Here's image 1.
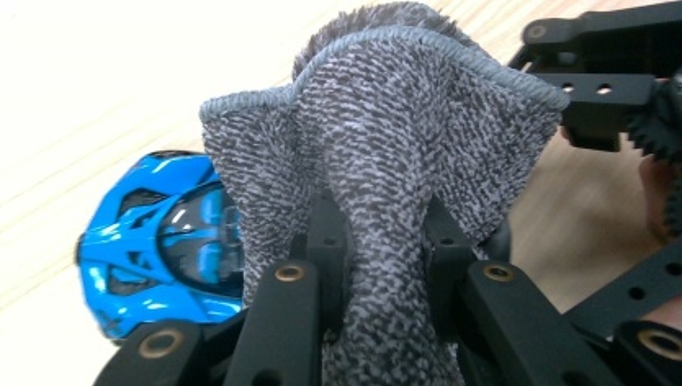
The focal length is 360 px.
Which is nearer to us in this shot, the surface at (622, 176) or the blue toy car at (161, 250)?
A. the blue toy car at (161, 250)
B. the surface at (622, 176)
A. the blue toy car at (161, 250)
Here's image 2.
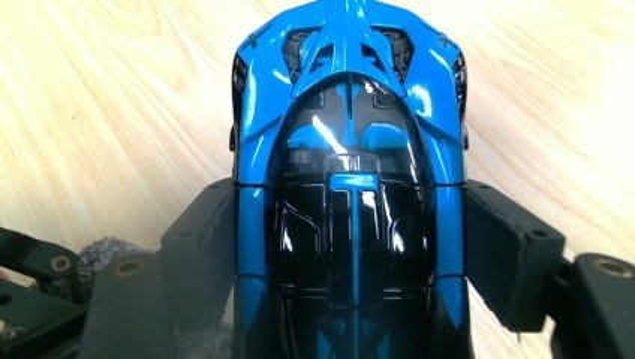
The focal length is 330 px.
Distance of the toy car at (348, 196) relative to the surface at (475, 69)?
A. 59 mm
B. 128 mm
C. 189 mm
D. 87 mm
C. 189 mm
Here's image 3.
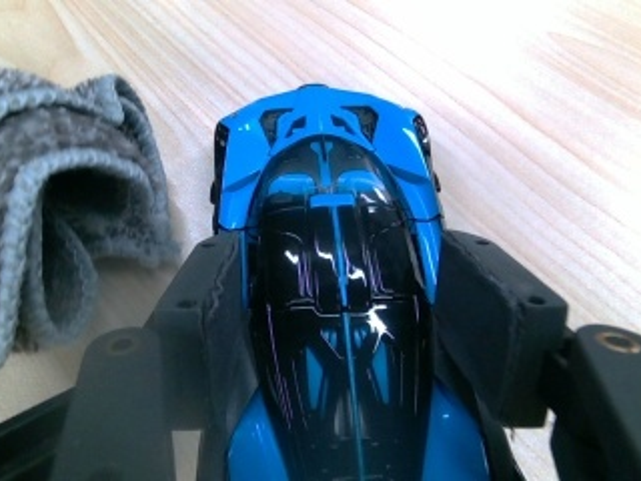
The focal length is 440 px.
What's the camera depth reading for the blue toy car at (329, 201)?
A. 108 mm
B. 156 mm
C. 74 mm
A. 108 mm
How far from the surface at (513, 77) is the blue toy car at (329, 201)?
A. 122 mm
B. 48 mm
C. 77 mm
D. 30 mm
A. 122 mm
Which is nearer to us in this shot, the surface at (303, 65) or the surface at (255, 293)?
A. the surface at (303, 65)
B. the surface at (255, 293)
B. the surface at (255, 293)
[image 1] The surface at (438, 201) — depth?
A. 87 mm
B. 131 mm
A. 87 mm
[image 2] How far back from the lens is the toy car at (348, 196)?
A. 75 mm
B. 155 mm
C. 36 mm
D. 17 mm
A. 75 mm
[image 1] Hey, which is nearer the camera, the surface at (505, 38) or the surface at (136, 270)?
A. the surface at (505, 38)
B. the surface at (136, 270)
B. the surface at (136, 270)
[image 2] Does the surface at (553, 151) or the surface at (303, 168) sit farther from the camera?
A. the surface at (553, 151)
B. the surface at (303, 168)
A. the surface at (553, 151)
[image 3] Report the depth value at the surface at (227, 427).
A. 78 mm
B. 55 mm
A. 78 mm
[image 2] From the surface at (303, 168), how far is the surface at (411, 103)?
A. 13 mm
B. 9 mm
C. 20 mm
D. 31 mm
D. 31 mm
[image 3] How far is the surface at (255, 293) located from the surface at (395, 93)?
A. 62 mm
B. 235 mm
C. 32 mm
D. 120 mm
D. 120 mm
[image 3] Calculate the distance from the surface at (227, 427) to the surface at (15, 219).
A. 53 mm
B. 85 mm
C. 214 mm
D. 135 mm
A. 53 mm
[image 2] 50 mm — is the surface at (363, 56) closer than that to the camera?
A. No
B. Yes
A. No
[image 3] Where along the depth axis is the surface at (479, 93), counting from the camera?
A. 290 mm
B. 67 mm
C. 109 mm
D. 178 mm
D. 178 mm
